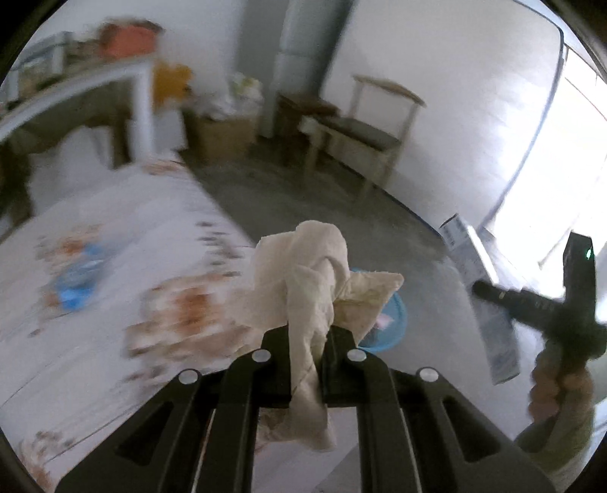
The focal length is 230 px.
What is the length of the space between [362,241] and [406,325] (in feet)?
1.477

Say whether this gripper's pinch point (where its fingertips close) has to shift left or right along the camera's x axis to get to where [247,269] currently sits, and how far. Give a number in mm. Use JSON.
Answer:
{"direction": "left", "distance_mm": 66}

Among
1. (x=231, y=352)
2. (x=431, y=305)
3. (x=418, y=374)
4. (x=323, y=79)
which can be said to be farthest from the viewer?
(x=323, y=79)

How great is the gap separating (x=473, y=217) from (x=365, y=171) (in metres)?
0.769

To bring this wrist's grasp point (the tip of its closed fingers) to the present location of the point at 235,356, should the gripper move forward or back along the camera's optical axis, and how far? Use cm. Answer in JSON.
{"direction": "forward", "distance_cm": 6.6}

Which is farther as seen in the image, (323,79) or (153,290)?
(323,79)

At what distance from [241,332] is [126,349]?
0.127 meters

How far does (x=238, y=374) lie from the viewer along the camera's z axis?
66 millimetres

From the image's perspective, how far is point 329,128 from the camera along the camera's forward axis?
3.345 feet

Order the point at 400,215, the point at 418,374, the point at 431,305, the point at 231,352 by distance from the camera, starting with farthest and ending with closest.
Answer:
the point at 400,215, the point at 431,305, the point at 231,352, the point at 418,374

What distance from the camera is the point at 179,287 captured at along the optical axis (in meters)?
0.231

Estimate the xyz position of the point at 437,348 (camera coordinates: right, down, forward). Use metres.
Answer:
(0.532, 0.370, 0.764)

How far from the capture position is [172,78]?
102.6cm

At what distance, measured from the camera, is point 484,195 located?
0.992 meters

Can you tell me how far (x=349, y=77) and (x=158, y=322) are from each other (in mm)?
1735

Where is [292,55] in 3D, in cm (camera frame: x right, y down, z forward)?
(-7.7, -138.8, 118.8)

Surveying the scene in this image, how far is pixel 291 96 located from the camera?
4.016 ft

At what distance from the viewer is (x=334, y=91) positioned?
1381 millimetres

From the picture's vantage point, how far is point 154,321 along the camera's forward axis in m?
0.199

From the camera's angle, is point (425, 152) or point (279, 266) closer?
point (279, 266)

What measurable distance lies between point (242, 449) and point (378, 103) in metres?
1.548

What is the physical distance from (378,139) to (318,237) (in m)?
1.089

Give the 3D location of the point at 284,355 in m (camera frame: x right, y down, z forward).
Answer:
(-0.007, 0.036, 0.079)

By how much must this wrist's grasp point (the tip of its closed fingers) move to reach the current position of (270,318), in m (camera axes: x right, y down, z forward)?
(-0.018, 0.001, -0.004)

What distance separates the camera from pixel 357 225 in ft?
3.807

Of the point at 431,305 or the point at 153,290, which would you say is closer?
the point at 153,290

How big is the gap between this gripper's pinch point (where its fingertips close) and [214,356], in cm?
12.0
